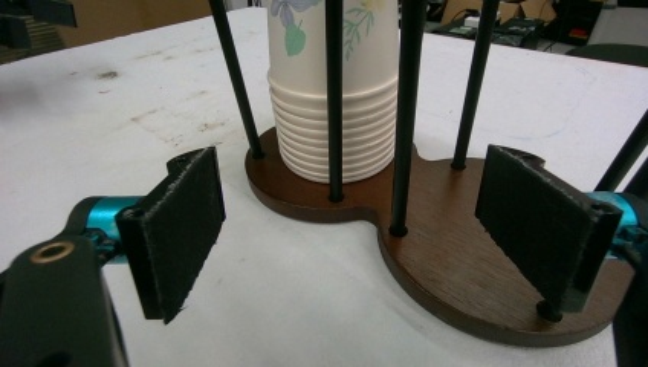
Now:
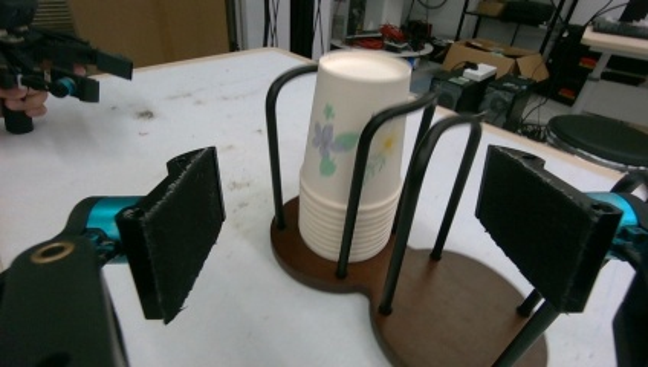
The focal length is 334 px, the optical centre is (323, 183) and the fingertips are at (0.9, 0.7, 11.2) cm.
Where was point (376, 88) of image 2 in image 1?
out of view
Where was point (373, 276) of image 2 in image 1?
[379, 195]
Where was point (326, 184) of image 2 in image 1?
[296, 66]
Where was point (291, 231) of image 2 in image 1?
[271, 159]
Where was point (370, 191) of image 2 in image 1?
[357, 72]
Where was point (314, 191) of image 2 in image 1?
[283, 86]
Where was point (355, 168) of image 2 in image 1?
[327, 30]
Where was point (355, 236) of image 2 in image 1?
[345, 142]
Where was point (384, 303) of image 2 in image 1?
[395, 223]
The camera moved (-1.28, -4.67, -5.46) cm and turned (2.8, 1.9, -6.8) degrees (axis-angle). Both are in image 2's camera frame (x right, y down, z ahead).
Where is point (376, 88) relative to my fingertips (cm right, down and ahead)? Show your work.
Same point in image 1: out of view, so can't triangulate
Estimated depth: about 16.9 cm
Right of the camera = (x - centre x) * depth / focal length = (376 - 323) * 16.9 / 334 = 2.7 cm
Down from the camera = (y - centre y) * depth / focal length = (88 - 183) * 16.9 / 334 = -4.8 cm
Offset = (right, down, depth) - fingertips = (2.7, -4.8, 16.9) - (0.9, 0.7, 11.2) = (1.8, -5.5, 5.7) cm
Is that point where the fingertips would close? no
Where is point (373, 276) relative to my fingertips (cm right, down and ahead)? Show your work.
Same point in image 1: (379, 195)
Lens distortion: small
With the camera's turn undone = (379, 195) rotated by (-2.8, -1.9, 6.8) degrees = (365, 217)
Parallax in y = 217 - 276 = -59 px
Pixels from centre = 217 - 183 = 34 px
Depth = (focal length * move down - pixels from centre * move ahead) / parallax = (334 * (-4.67) - 34 * (-5.46)) / (-59) = (-1559.78 - (-185.64)) / (-59) = -1374.14 / (-59) = 23.3 cm
Right of the camera = (x - centre x) * depth / focal length = (373 - 323) * 23.3 / 334 = 3.5 cm
Down from the camera = (y - centre y) * depth / focal length = (276 - 183) * 23.3 / 334 = 6.5 cm
Offset = (right, down, depth) - fingertips = (3.5, 6.5, 23.3) - (0.9, 0.7, 11.2) = (2.6, 5.8, 12.1) cm
Is that point where the fingertips would close? no
